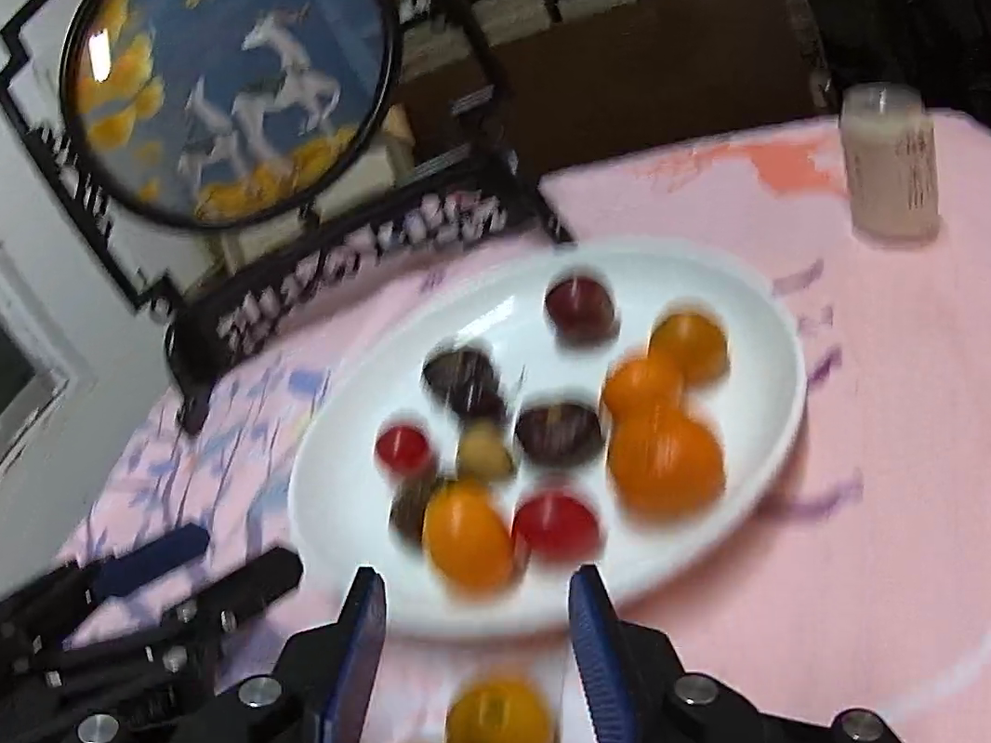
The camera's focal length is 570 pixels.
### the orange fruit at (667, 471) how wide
4.2 cm

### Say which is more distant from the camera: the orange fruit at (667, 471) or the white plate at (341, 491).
The white plate

